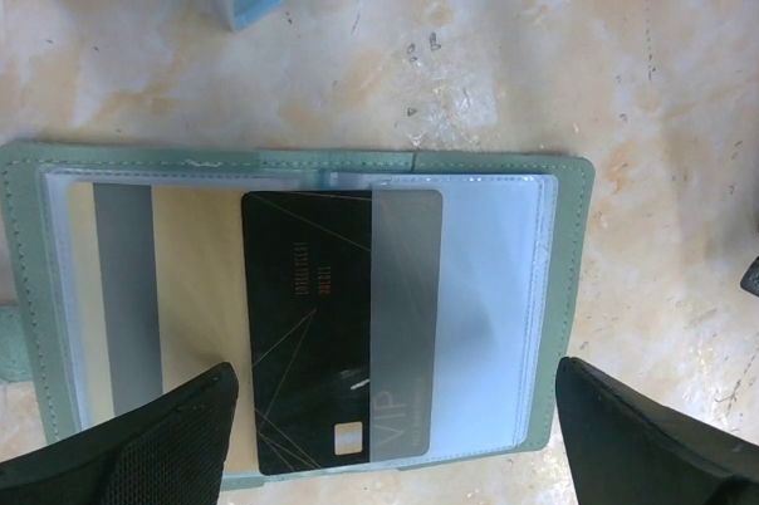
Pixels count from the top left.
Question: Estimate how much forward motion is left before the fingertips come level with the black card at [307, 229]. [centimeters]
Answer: About 2.7 cm

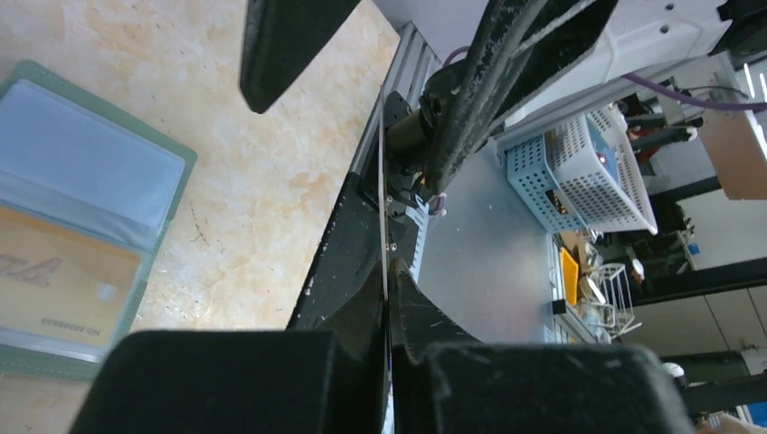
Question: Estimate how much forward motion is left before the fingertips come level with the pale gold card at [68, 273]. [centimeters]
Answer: About 2.6 cm

